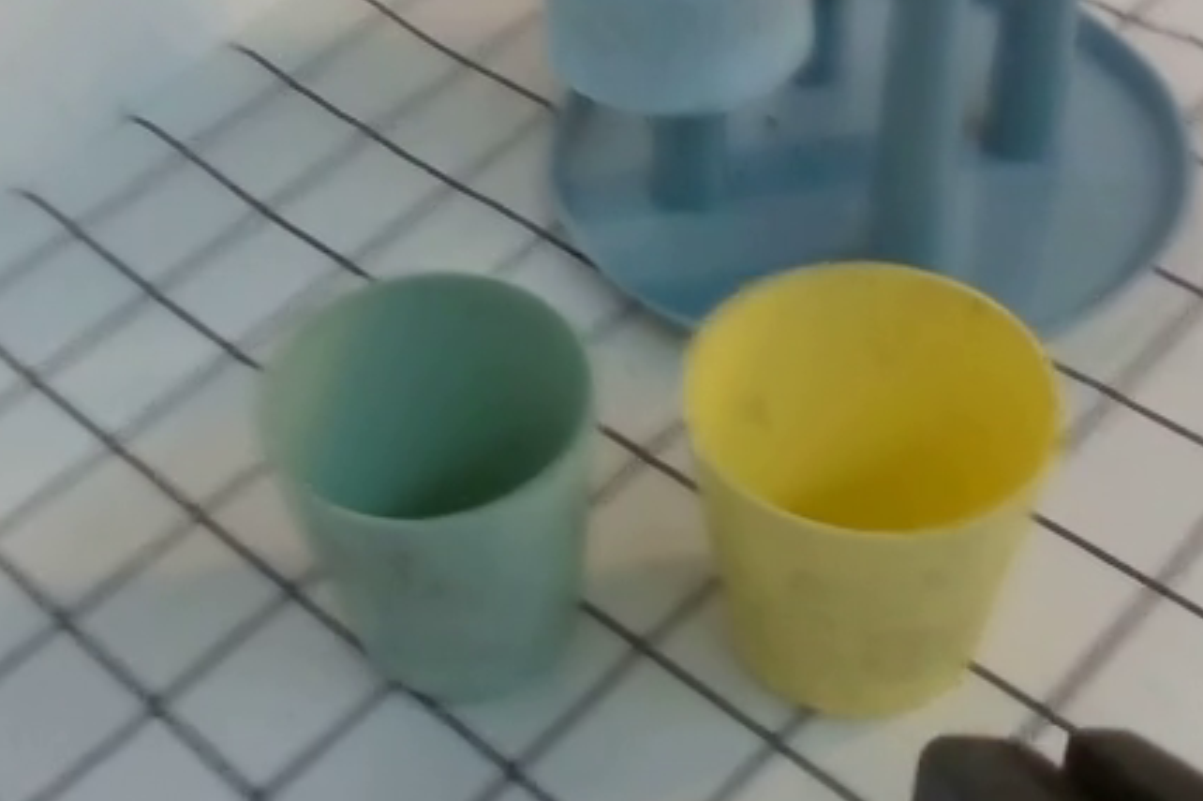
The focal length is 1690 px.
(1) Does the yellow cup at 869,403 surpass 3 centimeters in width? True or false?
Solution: true
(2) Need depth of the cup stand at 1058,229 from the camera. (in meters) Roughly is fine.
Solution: 0.53 meters
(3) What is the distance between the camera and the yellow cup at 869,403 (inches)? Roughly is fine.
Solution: 16 inches
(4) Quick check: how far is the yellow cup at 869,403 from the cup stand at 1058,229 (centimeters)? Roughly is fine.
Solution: 17 centimeters
